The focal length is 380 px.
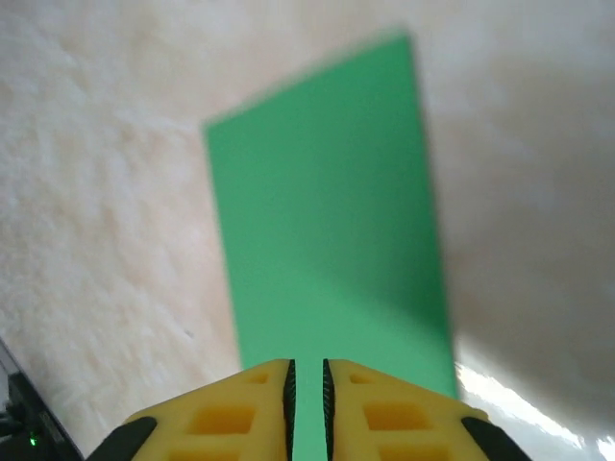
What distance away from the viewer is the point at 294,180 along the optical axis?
0.135 meters

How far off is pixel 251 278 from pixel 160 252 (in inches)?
2.64

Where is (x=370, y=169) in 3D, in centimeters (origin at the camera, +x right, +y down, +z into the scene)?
(1.9, -2.0, 11.7)

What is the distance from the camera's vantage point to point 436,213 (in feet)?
0.347

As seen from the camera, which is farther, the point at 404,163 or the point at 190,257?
the point at 190,257

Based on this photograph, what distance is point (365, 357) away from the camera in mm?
126

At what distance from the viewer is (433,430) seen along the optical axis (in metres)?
0.061

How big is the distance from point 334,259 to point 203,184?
74 mm

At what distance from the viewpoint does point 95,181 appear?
23.2 centimetres

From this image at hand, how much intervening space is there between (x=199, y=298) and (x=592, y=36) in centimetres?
16.7

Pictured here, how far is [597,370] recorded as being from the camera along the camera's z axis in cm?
8.7

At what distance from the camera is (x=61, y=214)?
0.891 feet

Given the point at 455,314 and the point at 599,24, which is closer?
the point at 599,24

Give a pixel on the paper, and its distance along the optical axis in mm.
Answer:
[326, 221], 129 mm

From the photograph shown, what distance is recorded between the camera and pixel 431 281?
10.9 cm

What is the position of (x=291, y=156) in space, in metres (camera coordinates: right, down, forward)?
(-0.006, -0.028, 0.135)

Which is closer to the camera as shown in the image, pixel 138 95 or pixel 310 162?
pixel 310 162

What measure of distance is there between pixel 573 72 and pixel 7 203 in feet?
1.413
